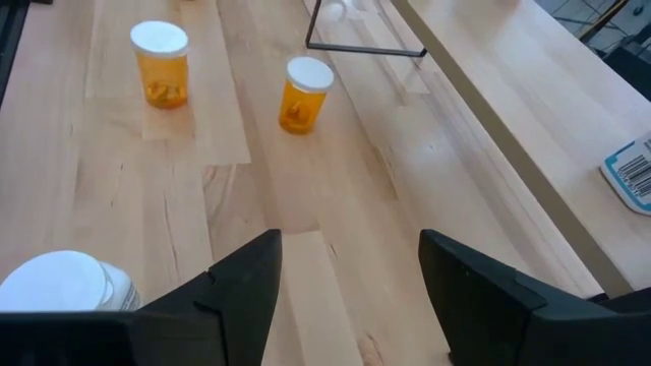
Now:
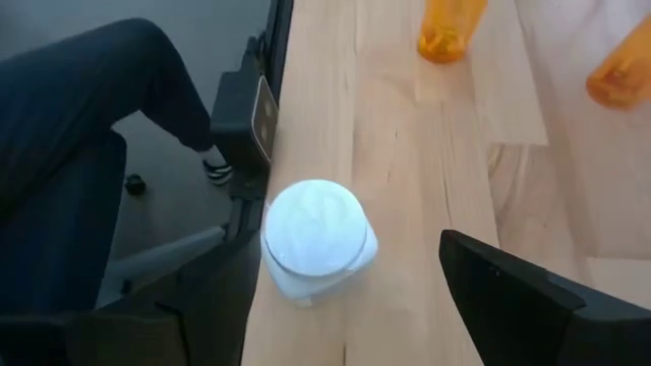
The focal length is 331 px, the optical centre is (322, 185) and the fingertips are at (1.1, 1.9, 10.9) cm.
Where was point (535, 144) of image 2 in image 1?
[241, 163]
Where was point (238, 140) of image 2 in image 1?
out of view
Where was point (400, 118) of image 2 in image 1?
[126, 154]
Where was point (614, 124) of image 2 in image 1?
[297, 144]
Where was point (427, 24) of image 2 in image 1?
[145, 78]
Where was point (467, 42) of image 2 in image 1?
[186, 92]
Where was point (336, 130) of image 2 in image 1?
[58, 170]
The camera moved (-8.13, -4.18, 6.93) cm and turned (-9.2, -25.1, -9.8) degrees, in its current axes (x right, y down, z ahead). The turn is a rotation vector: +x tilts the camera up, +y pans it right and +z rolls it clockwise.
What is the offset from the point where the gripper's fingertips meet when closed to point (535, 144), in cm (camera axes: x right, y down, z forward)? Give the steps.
Match in image 1: (241, 163)
Lens distortion: small
Without the rotation = (241, 163) rotated by (9.2, 25.1, 9.8) degrees = (398, 107)
Shift in x = 398 - 535 = -137 px
Pixels from centre = 398 - 322 = 76 px
Depth = (focal length · move right - pixels from centre · move ahead) / shift = (331 · (-8.13) - 76 · 6.93) / (-137) = (-2691.03 - 526.68) / (-137) = -3217.71 / (-137) = 23.5 cm
Right of the camera ≈ 15.3 cm
Down from the camera ≈ -2.9 cm
From the fingertips = (right, down, depth) - fingertips = (15.3, -2.9, 23.5) - (1.1, 1.9, 10.9) = (14.2, -4.8, 12.6) cm
Between the fingers? no
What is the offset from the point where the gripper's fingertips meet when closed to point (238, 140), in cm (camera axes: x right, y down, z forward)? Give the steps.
Match in image 1: out of view, so can't triangulate
Estimated depth ≈ 18.5 cm
Right of the camera = (x - centre x) · depth / focal length = (238 - 322) · 18.5 / 331 = -4.7 cm
Down from the camera = (y - centre y) · depth / focal length = (140 - 185) · 18.5 / 331 = -2.5 cm
From the fingertips = (right, down, depth) - fingertips = (-4.7, -2.5, 18.5) - (1.1, 1.9, 10.9) = (-5.8, -4.4, 7.6) cm
Between the fingers? no
